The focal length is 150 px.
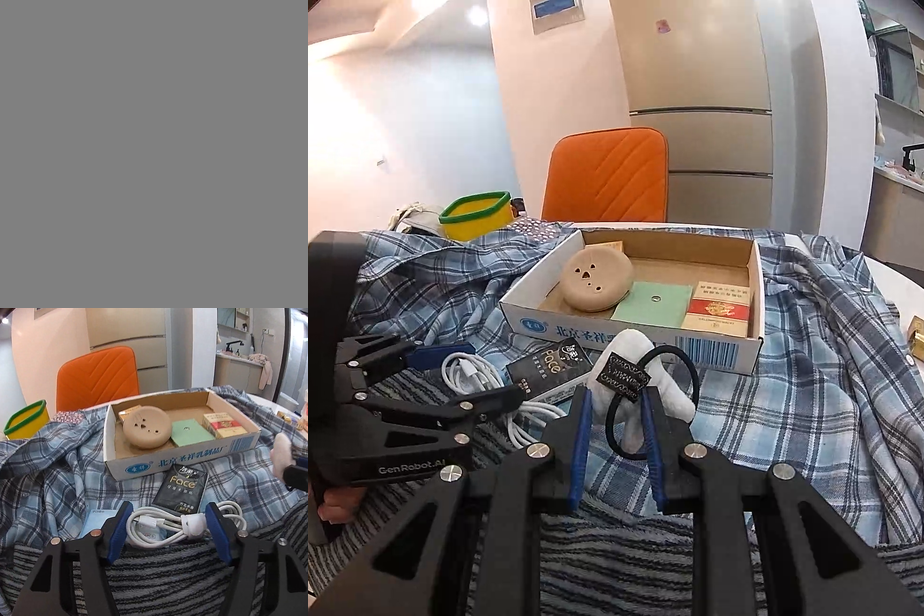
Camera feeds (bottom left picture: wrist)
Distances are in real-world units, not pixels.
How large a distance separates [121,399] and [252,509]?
1.497 ft

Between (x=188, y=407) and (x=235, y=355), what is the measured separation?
68.59 inches

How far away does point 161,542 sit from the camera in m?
0.101

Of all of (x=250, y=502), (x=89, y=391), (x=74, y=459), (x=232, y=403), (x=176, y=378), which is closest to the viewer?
(x=250, y=502)

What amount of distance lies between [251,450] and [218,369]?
140.2 centimetres

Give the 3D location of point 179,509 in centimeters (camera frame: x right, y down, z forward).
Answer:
(2.5, 4.7, 14.0)

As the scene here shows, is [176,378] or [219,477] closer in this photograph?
[219,477]

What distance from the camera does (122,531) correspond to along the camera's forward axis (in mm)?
92

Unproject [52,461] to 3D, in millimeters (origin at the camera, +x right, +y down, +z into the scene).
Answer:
(-160, -2, 188)

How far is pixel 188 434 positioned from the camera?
9.74 inches

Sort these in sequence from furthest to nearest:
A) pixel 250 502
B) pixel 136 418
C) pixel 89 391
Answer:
pixel 89 391 → pixel 136 418 → pixel 250 502

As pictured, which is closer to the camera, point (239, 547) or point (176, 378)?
point (239, 547)

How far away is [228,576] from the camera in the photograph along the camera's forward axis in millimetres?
70

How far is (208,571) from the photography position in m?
0.080

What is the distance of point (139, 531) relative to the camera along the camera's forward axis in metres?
0.109

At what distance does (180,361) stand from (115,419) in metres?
1.286

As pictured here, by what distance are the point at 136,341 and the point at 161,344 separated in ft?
0.597

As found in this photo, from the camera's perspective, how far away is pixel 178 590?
7.1 centimetres

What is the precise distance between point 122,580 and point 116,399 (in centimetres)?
50.2

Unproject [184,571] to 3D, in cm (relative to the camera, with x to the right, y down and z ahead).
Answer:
(2.1, 8.2, 8.6)

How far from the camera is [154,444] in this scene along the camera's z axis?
0.757ft

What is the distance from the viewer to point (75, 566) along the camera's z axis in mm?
93

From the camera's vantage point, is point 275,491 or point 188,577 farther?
point 275,491
